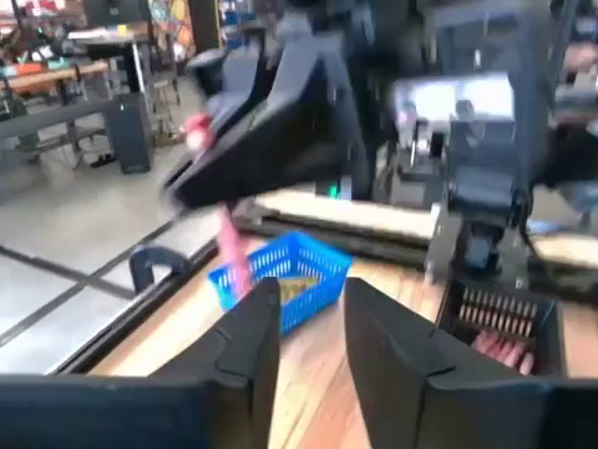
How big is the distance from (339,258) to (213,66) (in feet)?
1.128

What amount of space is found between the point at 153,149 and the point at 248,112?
4.045 meters

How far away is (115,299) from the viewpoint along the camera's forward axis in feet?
6.296

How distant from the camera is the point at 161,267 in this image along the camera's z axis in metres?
0.584

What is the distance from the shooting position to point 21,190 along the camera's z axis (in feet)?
10.428

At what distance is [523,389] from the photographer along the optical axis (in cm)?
4.1

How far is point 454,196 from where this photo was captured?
20.13 inches

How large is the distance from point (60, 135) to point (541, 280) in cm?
403.3

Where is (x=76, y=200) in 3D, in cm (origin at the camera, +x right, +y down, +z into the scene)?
(-170.2, -18.6, 299.3)

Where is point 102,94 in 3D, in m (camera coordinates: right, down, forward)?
(-1.783, -1.182, 3.570)

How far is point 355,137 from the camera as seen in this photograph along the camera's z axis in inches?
6.18

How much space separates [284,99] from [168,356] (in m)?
0.383

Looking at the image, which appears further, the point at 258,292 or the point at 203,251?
the point at 203,251

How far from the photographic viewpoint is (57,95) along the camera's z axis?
3.433 meters

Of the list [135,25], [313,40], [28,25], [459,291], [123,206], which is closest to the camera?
[313,40]

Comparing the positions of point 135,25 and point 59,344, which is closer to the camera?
point 59,344

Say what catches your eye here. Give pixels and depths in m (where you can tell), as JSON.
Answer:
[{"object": "red crayon", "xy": [229, 245]}, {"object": "blue basket", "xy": [295, 270], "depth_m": 0.579}]

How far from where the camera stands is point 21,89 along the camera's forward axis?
2.841m
